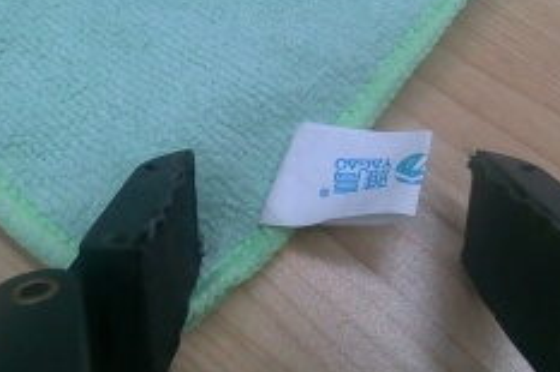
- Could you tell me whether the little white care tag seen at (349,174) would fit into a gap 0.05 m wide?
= Yes.
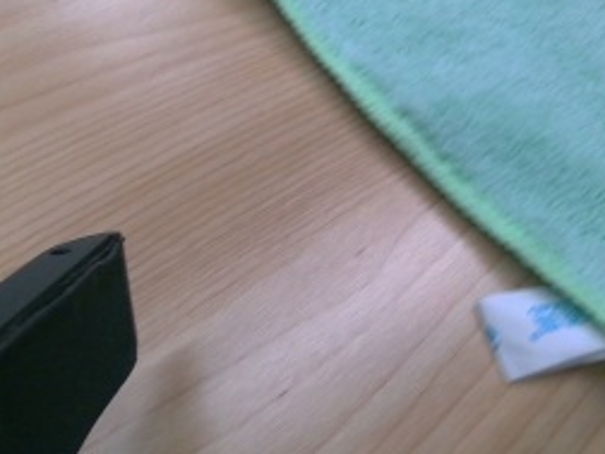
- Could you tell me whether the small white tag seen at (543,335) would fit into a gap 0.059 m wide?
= Yes.
